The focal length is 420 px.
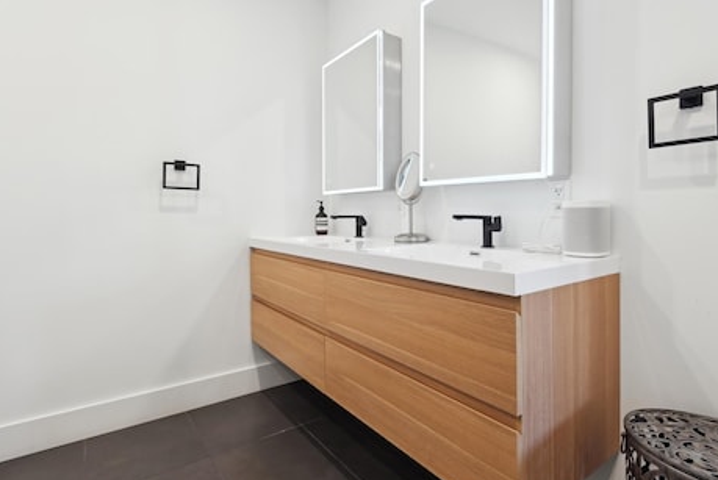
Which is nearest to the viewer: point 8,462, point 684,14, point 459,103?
point 684,14

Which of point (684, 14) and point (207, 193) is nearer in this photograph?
point (684, 14)

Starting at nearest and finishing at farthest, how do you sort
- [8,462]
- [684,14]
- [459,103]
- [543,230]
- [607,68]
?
[684,14] → [607,68] → [543,230] → [459,103] → [8,462]

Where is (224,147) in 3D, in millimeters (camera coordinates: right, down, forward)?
(-743, -535, 2442)

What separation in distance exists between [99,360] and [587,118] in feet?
7.83

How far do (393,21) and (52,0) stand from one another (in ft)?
5.14

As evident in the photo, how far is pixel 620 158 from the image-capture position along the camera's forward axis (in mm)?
1185

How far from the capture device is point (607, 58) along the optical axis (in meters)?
1.19

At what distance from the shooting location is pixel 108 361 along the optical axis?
2.24 metres

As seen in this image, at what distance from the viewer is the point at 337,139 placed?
260 cm

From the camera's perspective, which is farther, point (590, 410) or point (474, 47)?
point (474, 47)

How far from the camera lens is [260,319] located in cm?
248

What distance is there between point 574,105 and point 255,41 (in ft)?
6.36

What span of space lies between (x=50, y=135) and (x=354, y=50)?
1.51m

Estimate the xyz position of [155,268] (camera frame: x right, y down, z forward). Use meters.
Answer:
(-1.02, 0.13, 2.31)

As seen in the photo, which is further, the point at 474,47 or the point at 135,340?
the point at 135,340

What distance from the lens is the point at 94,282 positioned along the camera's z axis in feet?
7.13

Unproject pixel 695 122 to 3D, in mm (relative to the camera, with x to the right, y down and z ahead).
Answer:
(898, -313, 989)

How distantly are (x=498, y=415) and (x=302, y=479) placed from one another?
1.02 metres

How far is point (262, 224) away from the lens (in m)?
2.61

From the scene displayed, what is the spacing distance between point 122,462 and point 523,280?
74.2 inches

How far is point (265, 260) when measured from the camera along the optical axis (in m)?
2.38

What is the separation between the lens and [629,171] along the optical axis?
1161 mm
